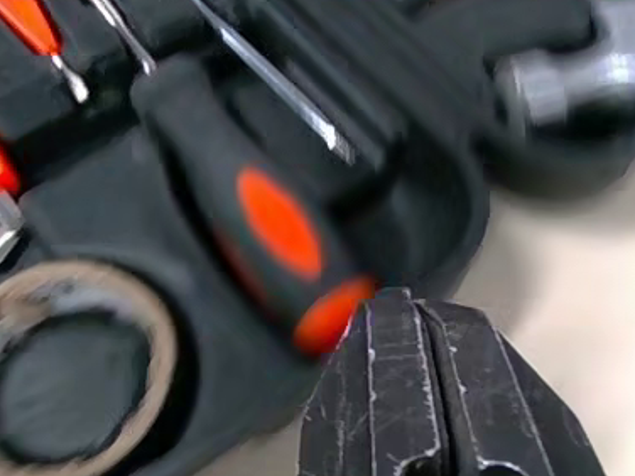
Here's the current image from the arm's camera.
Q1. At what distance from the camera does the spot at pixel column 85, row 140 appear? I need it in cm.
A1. It's 19.6 cm away.

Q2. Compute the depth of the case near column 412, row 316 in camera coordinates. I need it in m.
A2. The camera is 0.080 m from the case near column 412, row 316.

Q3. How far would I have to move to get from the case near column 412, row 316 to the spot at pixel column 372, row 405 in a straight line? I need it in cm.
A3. They're about 1.7 cm apart.

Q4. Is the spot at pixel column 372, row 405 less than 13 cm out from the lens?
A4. Yep

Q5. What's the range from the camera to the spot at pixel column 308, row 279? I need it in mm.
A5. 151 mm.

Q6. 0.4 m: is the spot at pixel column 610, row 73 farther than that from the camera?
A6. Nope

